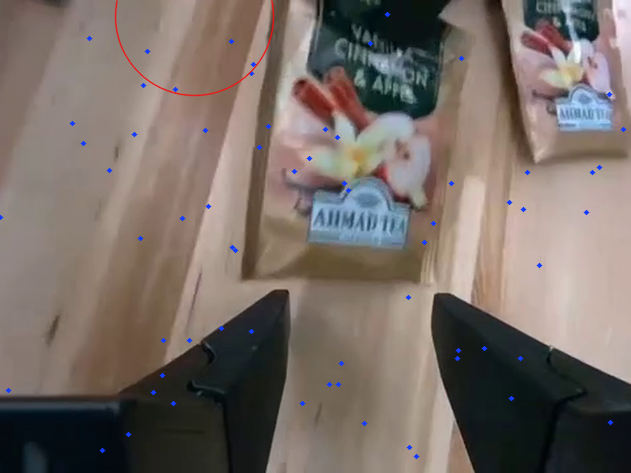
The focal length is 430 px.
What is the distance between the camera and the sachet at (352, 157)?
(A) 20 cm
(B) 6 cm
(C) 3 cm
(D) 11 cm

(D) 11 cm

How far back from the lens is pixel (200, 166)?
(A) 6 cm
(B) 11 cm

(B) 11 cm

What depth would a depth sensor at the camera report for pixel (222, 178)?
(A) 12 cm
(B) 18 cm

(A) 12 cm

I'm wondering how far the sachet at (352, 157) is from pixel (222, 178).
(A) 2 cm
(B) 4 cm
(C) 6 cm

(B) 4 cm

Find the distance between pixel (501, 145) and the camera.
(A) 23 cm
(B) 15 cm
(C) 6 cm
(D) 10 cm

(B) 15 cm

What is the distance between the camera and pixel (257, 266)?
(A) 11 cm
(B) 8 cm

(A) 11 cm

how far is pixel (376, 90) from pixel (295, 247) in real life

5 cm.

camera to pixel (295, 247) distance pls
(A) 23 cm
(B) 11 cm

(B) 11 cm

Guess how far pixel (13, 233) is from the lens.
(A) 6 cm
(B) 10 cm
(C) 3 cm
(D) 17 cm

(B) 10 cm

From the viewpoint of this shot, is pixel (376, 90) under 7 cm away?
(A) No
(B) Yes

(A) No

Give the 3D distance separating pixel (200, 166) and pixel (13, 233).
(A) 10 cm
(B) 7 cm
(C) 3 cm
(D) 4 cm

(D) 4 cm

